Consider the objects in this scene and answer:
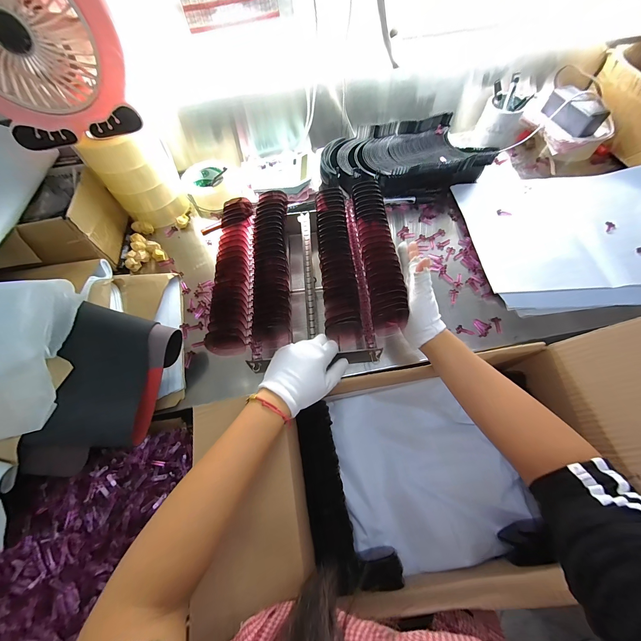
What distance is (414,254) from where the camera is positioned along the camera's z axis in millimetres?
419

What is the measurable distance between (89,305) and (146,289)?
0.346ft

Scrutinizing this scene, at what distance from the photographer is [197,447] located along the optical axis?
0.382 meters

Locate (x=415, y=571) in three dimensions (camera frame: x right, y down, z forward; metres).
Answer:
(0.134, 0.356, 0.386)

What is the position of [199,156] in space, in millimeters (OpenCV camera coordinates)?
(-326, -441, 732)

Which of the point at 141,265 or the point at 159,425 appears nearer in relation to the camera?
the point at 159,425

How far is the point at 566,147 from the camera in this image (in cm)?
61.6

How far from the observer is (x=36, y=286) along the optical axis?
15.13 inches

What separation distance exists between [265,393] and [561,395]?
17.07 inches

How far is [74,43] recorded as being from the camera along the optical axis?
40.0 cm

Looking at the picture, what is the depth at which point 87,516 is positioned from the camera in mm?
398

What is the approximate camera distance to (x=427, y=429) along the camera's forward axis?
482 millimetres

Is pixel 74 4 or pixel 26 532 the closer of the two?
pixel 74 4

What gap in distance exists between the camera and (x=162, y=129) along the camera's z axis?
2.248 ft

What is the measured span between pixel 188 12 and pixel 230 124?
0.244m

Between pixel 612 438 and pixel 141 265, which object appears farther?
pixel 141 265

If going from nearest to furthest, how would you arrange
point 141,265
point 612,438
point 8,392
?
point 8,392, point 612,438, point 141,265

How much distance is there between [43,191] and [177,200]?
232 mm

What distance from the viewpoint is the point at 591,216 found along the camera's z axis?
1.831 ft

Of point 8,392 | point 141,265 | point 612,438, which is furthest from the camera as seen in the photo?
point 141,265

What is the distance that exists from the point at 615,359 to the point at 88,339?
0.779 metres

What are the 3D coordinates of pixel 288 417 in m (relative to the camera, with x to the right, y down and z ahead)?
(-0.039, 0.120, 0.336)

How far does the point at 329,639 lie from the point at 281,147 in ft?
2.867
